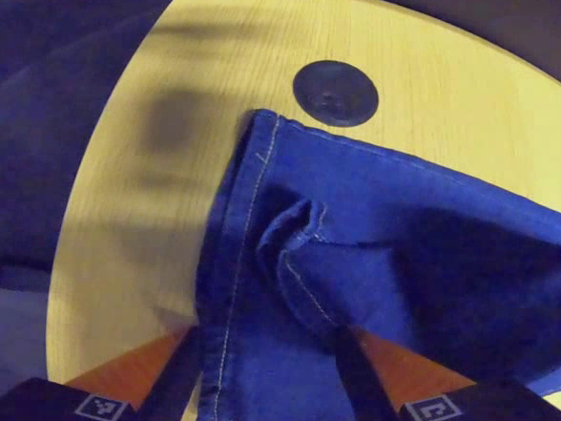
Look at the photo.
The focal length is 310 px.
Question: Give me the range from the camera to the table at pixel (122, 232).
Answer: Approximately 14.7 centimeters.

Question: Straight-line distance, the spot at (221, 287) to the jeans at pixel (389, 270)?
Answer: Approximately 8.8 centimeters.

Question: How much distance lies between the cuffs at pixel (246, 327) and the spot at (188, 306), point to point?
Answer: Approximately 3.2 centimeters.

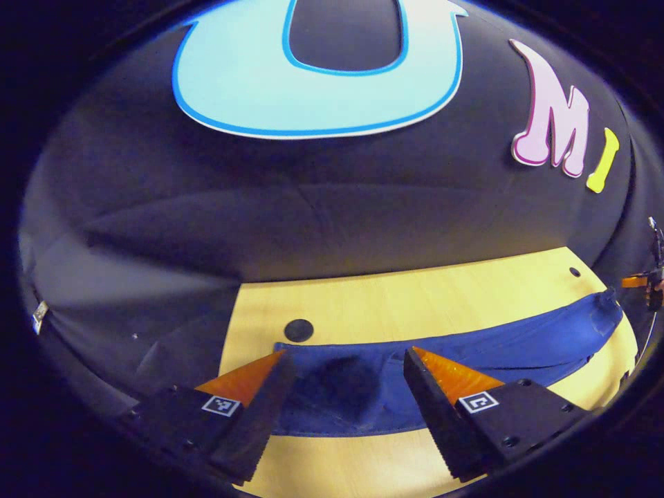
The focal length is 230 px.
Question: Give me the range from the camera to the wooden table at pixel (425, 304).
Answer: Approximately 39.7 centimeters.

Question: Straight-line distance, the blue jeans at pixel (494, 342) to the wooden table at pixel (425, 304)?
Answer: Approximately 16.9 centimeters.

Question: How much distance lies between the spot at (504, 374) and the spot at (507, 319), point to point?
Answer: Approximately 15.0 centimeters.

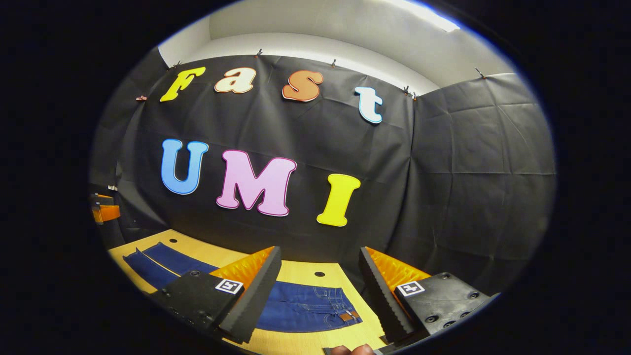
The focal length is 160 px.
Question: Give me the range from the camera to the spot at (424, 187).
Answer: Approximately 66.4 centimeters.

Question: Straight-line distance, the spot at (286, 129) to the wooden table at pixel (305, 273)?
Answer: Approximately 77.4 centimeters.

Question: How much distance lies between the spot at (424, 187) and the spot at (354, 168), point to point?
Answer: Approximately 38.6 centimeters.

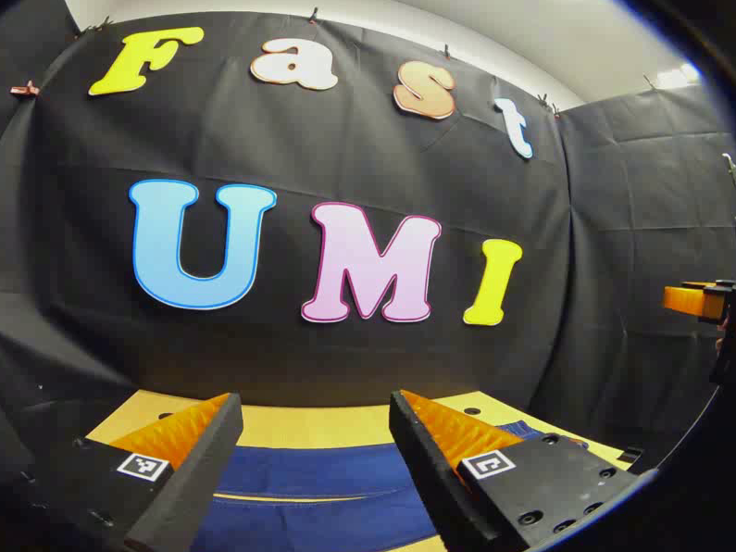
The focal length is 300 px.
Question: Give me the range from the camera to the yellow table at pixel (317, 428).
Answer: Approximately 67.2 centimeters.

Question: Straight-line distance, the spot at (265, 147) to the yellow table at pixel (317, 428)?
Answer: Approximately 79.2 centimeters.

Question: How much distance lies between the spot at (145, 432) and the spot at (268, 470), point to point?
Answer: Approximately 52.2 centimeters.

